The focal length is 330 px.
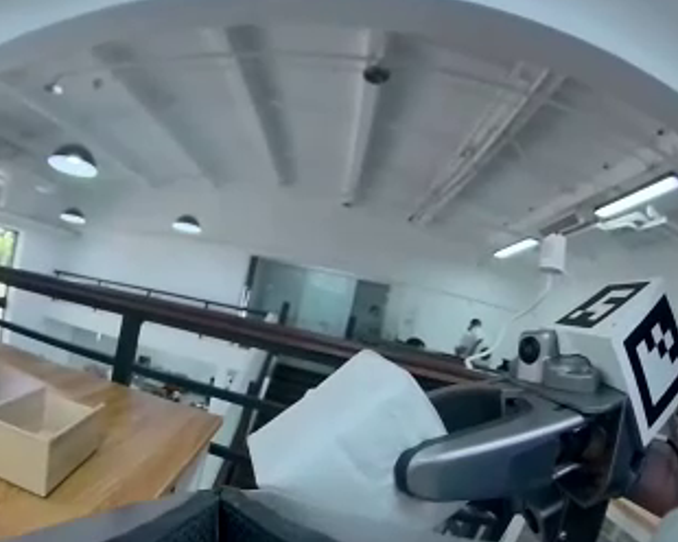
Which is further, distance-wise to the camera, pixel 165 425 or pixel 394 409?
pixel 165 425

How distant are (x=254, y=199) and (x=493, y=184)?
4131mm

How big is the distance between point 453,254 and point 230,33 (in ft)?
17.306

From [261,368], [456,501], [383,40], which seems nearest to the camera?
[456,501]

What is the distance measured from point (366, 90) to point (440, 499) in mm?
4180

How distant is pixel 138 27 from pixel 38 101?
4081mm

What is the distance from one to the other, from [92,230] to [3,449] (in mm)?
7089

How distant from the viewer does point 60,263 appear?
17.116 ft

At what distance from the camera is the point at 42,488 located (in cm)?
22.3

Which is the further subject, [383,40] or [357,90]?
[357,90]

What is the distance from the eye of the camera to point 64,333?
475.3 cm

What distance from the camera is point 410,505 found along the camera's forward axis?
151mm

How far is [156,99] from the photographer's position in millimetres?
4065

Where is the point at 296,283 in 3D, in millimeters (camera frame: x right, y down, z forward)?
(-798, 224, 6444)

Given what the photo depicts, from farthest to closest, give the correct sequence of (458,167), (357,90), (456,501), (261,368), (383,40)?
1. (261,368)
2. (458,167)
3. (357,90)
4. (383,40)
5. (456,501)

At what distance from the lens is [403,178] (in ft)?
18.909

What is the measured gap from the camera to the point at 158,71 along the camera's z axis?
356.4 centimetres

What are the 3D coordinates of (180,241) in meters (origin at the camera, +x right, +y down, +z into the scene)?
(-3.043, -0.665, 6.062)

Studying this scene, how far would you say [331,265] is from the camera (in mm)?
6491

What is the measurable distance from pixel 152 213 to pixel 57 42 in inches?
211.91

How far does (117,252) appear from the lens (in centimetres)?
564.3

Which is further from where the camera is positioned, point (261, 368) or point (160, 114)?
point (261, 368)

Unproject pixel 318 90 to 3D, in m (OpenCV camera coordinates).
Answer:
(-0.146, -2.257, 4.113)
